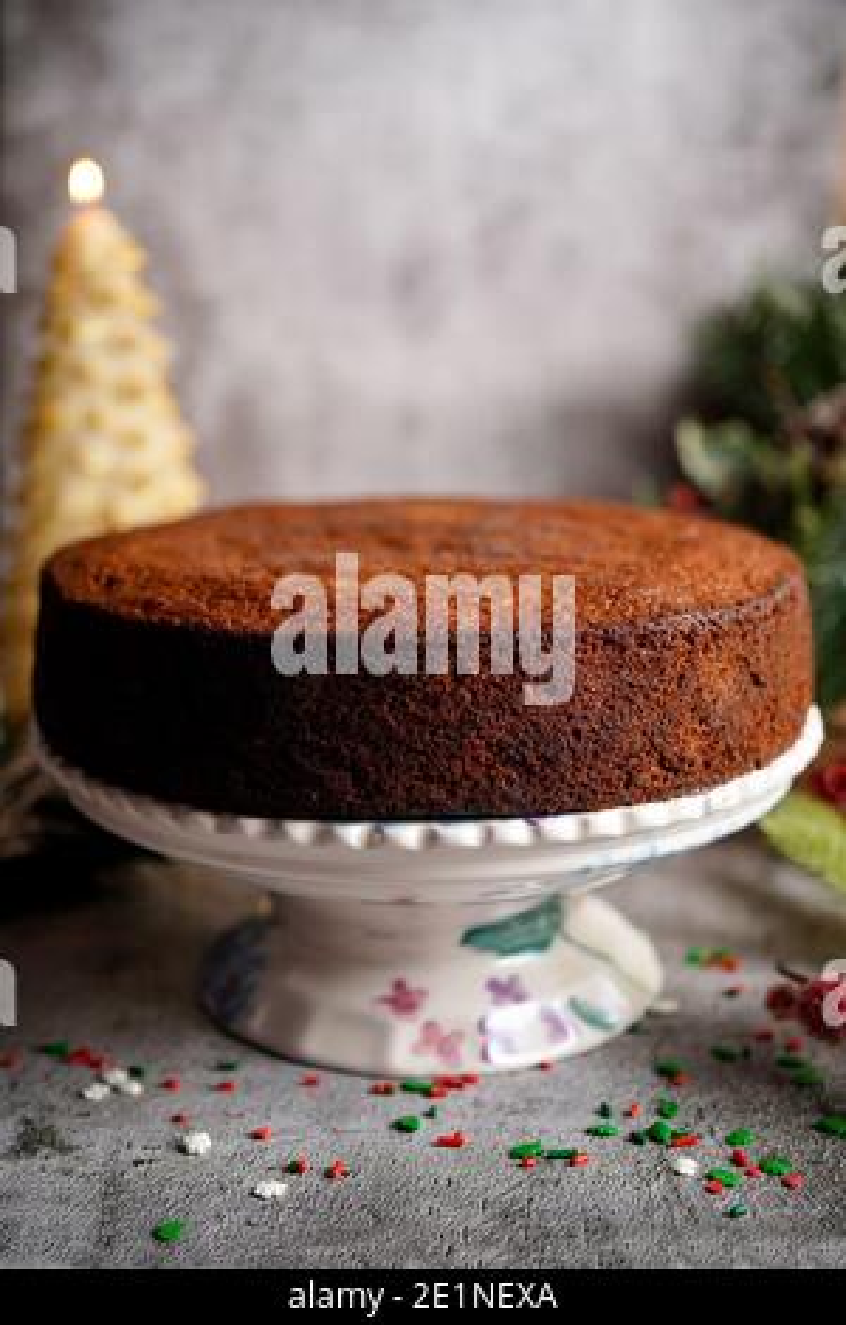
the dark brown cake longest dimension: 21.7 centimetres
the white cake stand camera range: 78.5 centimetres
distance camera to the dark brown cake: 71.9 centimetres
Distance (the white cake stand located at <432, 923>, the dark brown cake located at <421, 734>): 8.8 centimetres
